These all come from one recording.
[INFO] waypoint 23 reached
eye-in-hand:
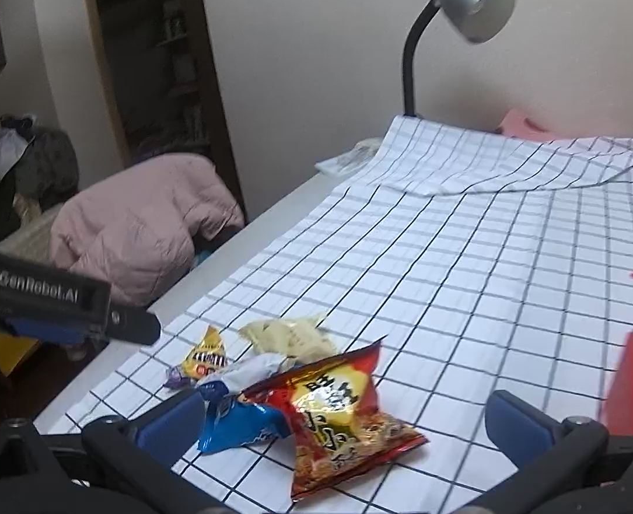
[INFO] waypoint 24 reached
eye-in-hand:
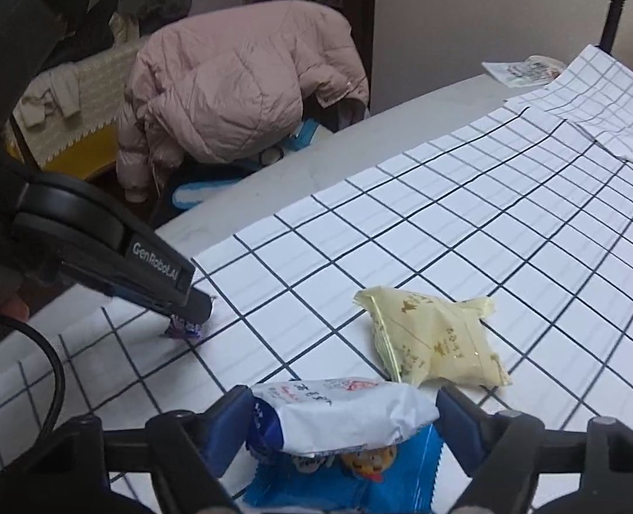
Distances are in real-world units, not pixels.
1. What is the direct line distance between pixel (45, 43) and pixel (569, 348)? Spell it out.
thirteen inches
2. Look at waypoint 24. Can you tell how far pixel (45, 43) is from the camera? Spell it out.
four inches
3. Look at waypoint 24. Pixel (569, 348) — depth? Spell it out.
ten inches
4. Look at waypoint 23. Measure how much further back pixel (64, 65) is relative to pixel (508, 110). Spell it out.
twenty-nine inches
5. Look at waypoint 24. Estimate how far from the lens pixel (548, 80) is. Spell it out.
twenty-four inches
